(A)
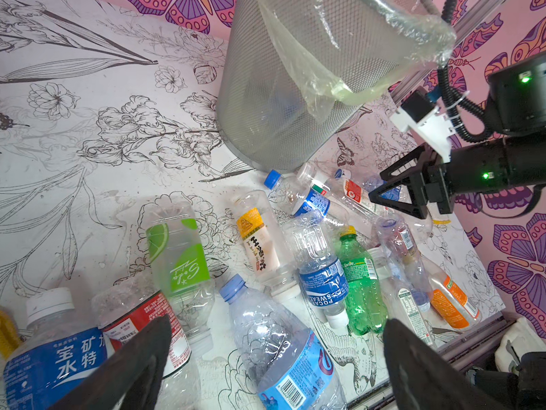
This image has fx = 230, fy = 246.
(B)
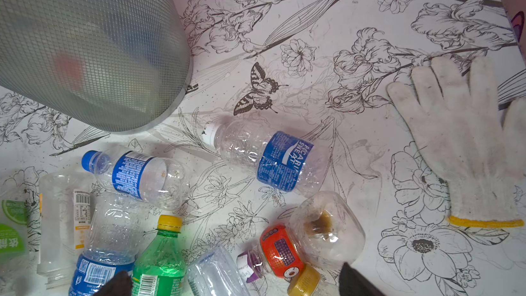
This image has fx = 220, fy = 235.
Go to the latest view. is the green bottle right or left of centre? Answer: left
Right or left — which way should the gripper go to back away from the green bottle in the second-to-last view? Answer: left
